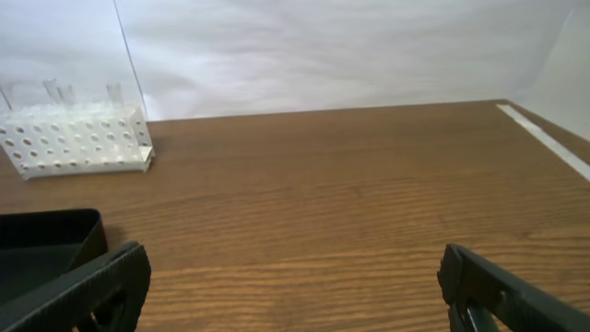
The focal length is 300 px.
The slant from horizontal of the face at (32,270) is 1°.
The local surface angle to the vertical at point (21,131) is 1°.
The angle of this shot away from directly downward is 57°.
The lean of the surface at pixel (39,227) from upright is 10°.
